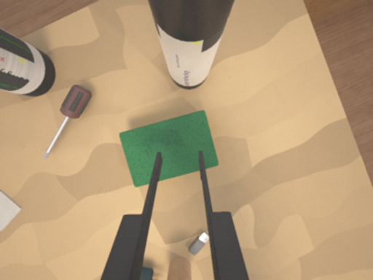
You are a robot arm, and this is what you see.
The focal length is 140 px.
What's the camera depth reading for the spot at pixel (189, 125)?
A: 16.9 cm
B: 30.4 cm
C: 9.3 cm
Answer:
A
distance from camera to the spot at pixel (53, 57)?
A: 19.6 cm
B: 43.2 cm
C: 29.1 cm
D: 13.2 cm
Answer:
A
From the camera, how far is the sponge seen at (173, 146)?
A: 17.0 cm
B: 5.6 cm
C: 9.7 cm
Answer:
A
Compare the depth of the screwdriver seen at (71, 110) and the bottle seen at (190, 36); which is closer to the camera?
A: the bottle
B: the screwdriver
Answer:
A
